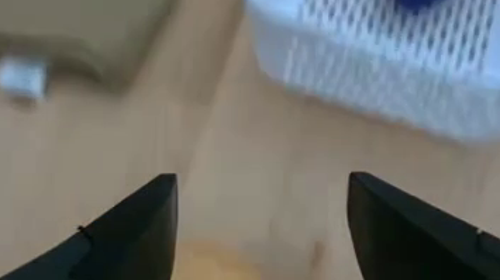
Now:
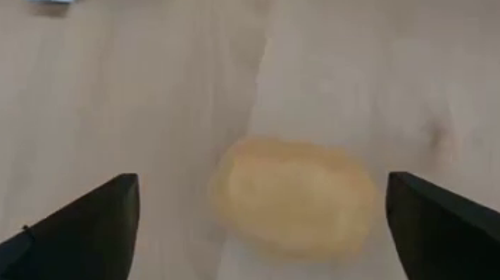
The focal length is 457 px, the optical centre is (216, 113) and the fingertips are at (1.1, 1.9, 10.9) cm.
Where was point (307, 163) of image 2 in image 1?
[213, 260]
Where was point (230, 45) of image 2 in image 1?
[165, 154]
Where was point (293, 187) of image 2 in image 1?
[197, 279]
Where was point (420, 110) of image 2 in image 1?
[306, 230]
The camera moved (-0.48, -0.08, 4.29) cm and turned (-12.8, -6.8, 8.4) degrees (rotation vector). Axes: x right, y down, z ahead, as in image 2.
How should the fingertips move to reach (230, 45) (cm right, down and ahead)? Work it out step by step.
In image 1: (165, 154)
Lens distortion: small, but the parallax is too slight for a reliable depth
Estimated depth ~ 19.5 cm
Right of the camera = (x - centre x) * depth / focal length = (230 - 216) * 19.5 / 457 = 0.6 cm
Down from the camera = (y - centre y) * depth / focal length = (45 - 113) * 19.5 / 457 = -2.9 cm
Offset = (right, down, depth) - fingertips = (0.6, -2.9, 19.5) - (1.1, 1.9, 10.9) = (-0.5, -4.8, 8.6) cm
Is that point where the fingertips would close? no
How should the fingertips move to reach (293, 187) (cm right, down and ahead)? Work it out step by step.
In image 1: (197, 279)
Lens distortion: small
Corrected for the turn = (197, 279) rotated by (12.8, 6.8, -8.4) degrees = (267, 168)
Disparity in x = 267 - 293 = -26 px
Pixels from centre = 267 - 216 = 51 px
Depth = (focal length * move right - pixels from centre * move ahead) / disparity = (457 * (-0.48) - 51 * 4.29) / (-26) = (-219.36 - 218.79) / (-26) = -438.15 / (-26) = 16.9 cm
Right of the camera = (x - centre x) * depth / focal length = (293 - 216) * 16.9 / 457 = 2.8 cm
Down from the camera = (y - centre y) * depth / focal length = (187 - 113) * 16.9 / 457 = 2.7 cm
Offset = (right, down, depth) - fingertips = (2.8, 2.7, 16.9) - (1.1, 1.9, 10.9) = (1.7, 0.8, 6.0) cm
Is that point where the fingertips would close? no
